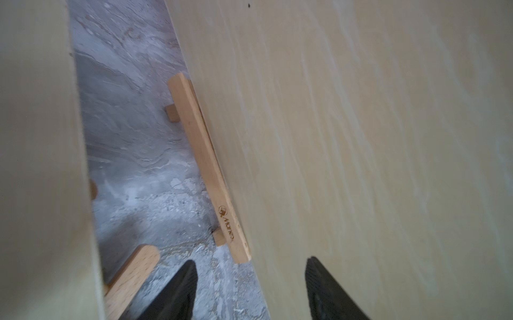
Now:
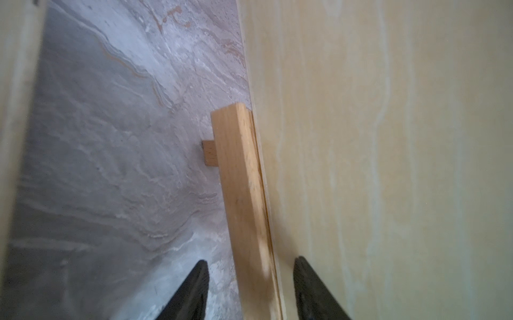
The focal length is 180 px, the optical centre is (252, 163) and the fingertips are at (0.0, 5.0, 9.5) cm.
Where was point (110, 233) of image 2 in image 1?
[120, 156]
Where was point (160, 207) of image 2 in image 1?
[144, 145]
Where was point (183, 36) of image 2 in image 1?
[137, 45]
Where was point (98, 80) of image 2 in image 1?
[95, 81]
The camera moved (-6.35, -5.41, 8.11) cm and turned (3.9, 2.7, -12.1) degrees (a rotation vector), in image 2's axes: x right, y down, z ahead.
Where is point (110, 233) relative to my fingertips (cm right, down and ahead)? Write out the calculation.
Same point in image 1: (120, 156)
Lens distortion: small
Corrected for the turn = (120, 156) rotated by (-3.9, -2.7, 12.1) degrees = (111, 139)
Shift in y = 139 − 233 = -94 px
Pixels from centre = 139 − 163 = -24 px
Depth = (focal length × move down − pixels from centre × move ahead) / shift = (180 × (-5.41) − (-24) × 8.11) / (-94) = (-973.8 − (-194.64)) / (-94) = -779.16 / (-94) = 8.3 cm
Right of the camera ≈ -6.5 cm
Down from the camera ≈ 3.0 cm
From the fingertips = (right, down, depth) − fingertips = (-6.5, 3.0, 8.3) − (0.0, 5.0, 9.5) = (-6.5, -2.0, -1.2) cm
If I closed now, would that point be between the fingertips? no
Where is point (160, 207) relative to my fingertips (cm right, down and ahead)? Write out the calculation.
Same point in image 1: (144, 145)
Lens distortion: small
Corrected for the turn = (144, 145) rotated by (-3.9, -2.7, 12.1) degrees = (138, 133)
Shift in y = 133 − 207 = -74 px
Pixels from centre = 133 − 163 = -30 px
Depth = (focal length × move down − pixels from centre × move ahead) / shift = (180 × (-5.41) − (-30) × 8.11) / (-74) = (-973.8 − (-243.3)) / (-74) = -730.5 / (-74) = 9.9 cm
Right of the camera = (x − centre x) × depth / focal length = (160 − 252) × 9.9 / 180 = -5.1 cm
Down from the camera = (y − centre y) × depth / focal length = (207 − 163) × 9.9 / 180 = 2.4 cm
From the fingertips = (right, down, depth) − fingertips = (-5.1, 2.4, 9.9) − (0.0, 5.0, 9.5) = (-5.1, -2.6, 0.4) cm
If I closed now, would that point be between the fingertips? no
